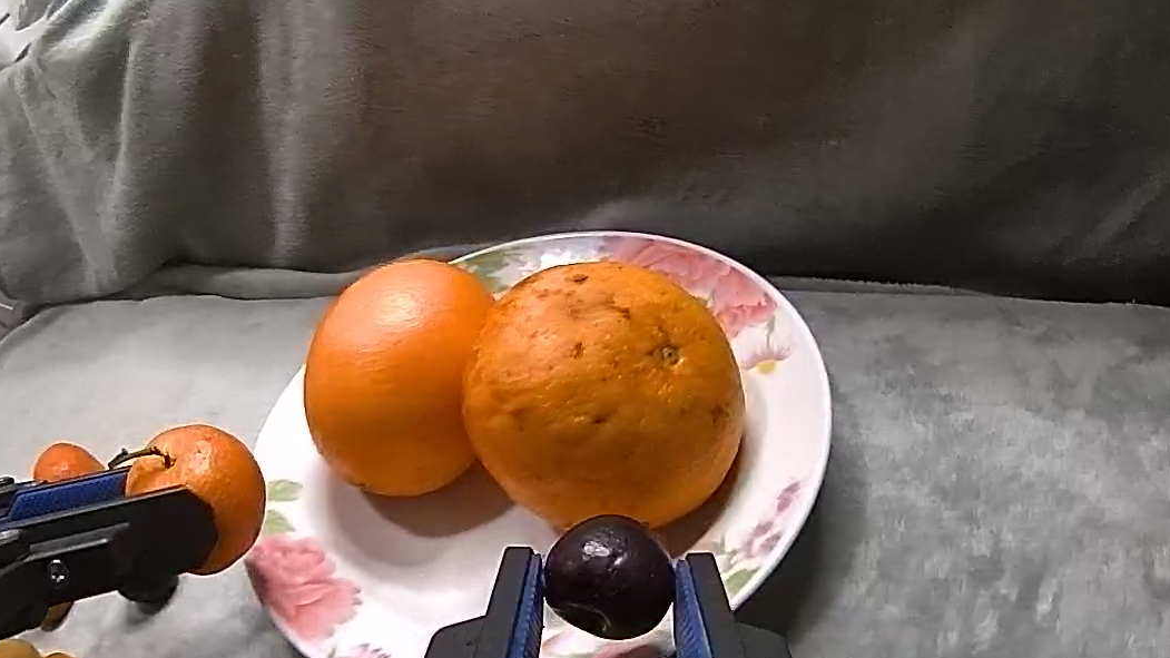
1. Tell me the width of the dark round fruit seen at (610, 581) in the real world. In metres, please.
Around 0.023 metres across.
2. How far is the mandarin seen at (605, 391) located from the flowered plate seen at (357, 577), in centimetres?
Close to 9.4 centimetres.
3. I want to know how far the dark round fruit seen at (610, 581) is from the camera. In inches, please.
4.6 inches, roughly.
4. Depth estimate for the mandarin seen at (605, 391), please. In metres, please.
0.152 metres or so.
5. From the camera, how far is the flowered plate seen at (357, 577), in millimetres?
I'd estimate 184 millimetres.
